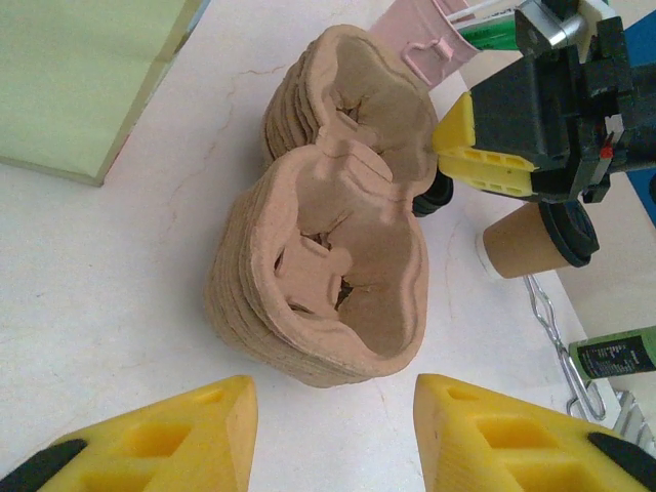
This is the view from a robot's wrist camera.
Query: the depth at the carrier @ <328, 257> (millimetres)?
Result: 238 mm
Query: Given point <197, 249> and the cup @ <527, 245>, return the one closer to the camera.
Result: point <197, 249>
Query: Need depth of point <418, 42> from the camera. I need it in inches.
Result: 14.3 in
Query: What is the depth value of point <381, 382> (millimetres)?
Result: 293 mm
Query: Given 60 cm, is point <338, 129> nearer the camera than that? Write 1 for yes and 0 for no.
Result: 1
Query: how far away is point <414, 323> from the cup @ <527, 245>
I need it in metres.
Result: 0.267 m
